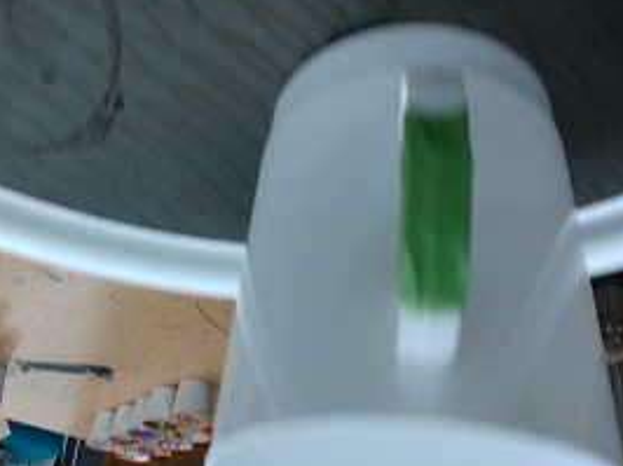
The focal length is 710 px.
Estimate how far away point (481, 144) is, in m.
0.128
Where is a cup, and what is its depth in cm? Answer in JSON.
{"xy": [420, 277], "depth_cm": 8.6}
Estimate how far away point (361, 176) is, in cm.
12.6
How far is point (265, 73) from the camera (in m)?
0.159
